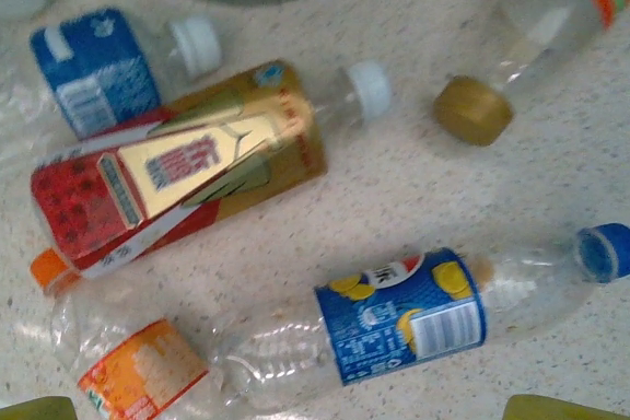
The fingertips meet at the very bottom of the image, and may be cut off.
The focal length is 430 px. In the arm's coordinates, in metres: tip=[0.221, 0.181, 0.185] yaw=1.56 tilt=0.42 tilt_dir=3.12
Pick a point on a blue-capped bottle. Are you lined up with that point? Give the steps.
Blue-capped bottle: pixel (439, 303)
Going straight down, the gripper lands at: (285, 320)
Offset right in the image ≈ 0.075 m
Offset up in the image ≈ 0.008 m
Image right, in the arm's axes = (cos(yaw), sin(yaw)) = (cos(1.56), sin(1.56)) = (0.011, 1.000)
Image up, in the arm's axes = (-sin(yaw), cos(yaw)) = (-1.000, 0.011)
Move = offset right × image right + offset up × image up = 0.075 × (0.011, 1.000) + 0.008 × (-1.000, 0.011) = (-0.007, 0.075) m
Target = tip + move = (0.221, 0.181) + (-0.007, 0.075) = (0.214, 0.256) m
Length of the move = √((-0.007)² + 0.075²) = 0.075 m
Lined up (within 0.02 m)? 0.075 ≥ 0.02, so no
